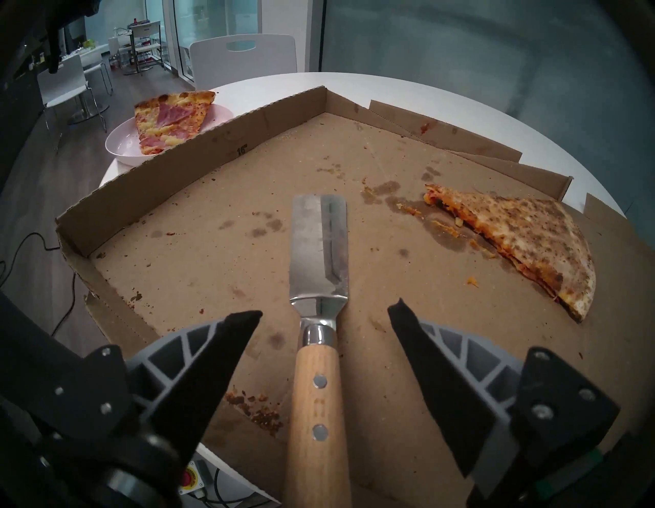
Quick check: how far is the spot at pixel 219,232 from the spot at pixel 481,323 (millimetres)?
228
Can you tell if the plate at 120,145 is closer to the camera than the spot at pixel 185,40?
Yes
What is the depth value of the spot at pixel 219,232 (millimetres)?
218
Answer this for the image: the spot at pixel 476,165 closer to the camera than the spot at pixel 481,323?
No
